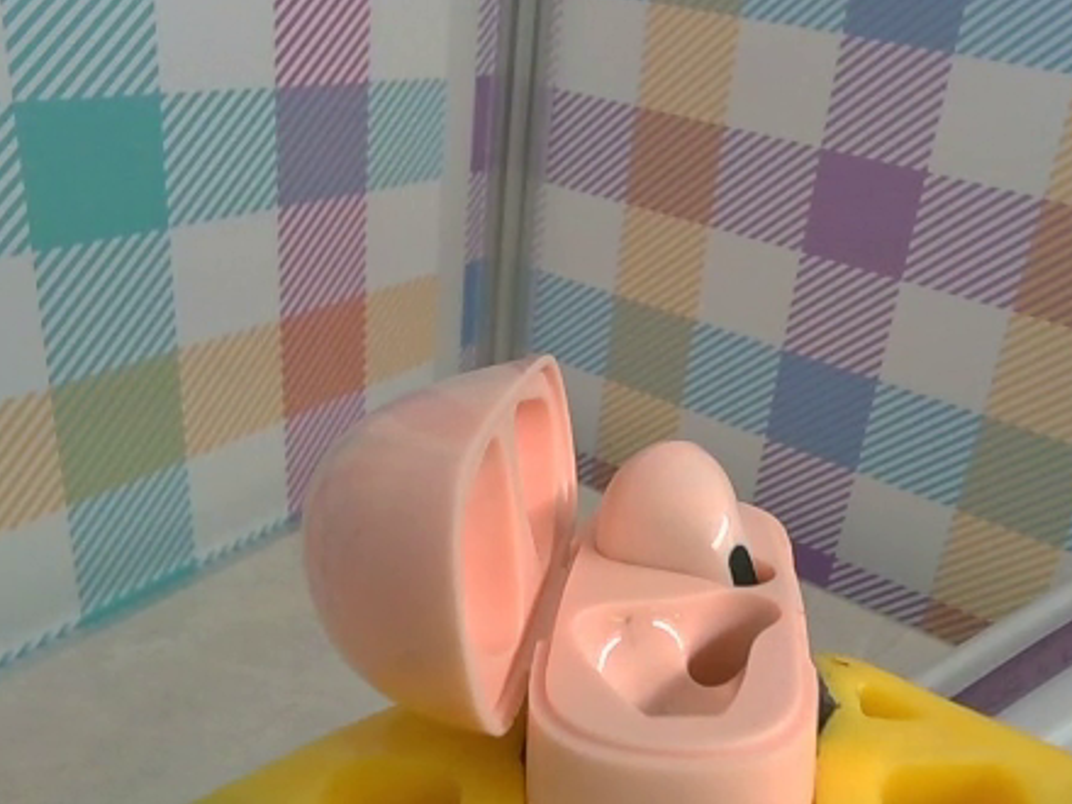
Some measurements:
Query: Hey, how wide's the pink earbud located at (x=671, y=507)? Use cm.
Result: 1.2 cm
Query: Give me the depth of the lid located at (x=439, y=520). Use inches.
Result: 2.5 in
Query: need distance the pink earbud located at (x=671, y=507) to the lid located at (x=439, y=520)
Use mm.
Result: 26 mm
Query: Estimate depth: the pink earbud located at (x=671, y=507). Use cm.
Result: 8.3 cm
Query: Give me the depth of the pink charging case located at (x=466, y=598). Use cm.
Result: 6.8 cm
